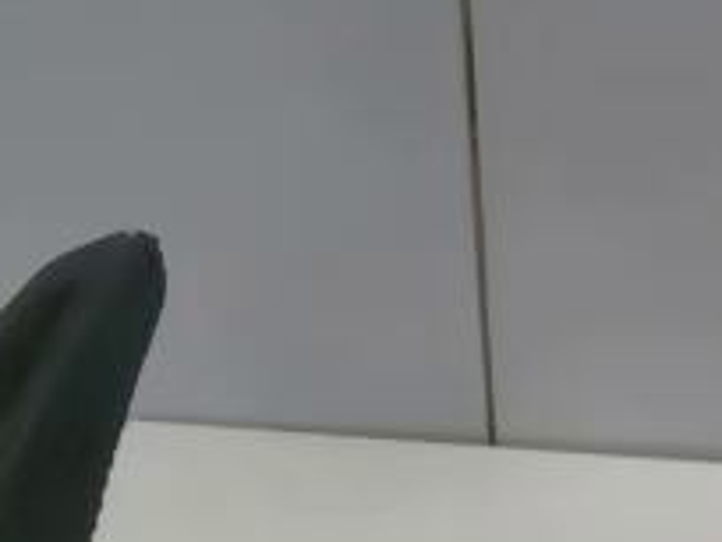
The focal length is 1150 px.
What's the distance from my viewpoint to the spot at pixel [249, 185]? 472 mm.
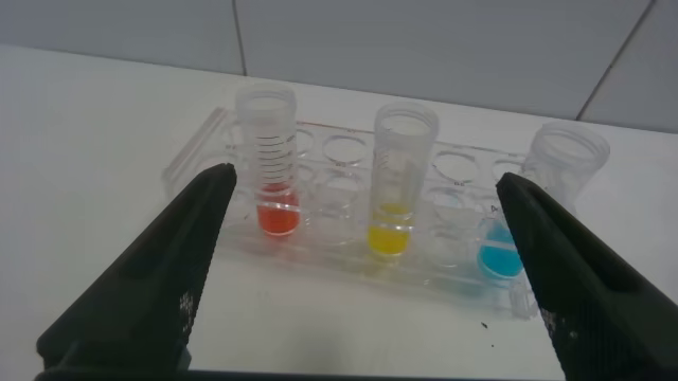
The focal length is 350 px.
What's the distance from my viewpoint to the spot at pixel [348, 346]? 212 mm.
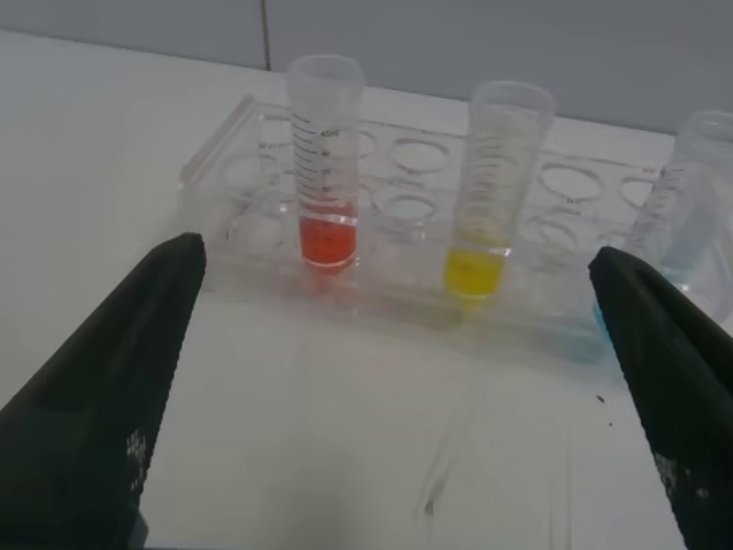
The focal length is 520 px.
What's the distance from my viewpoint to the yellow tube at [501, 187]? 220 mm.
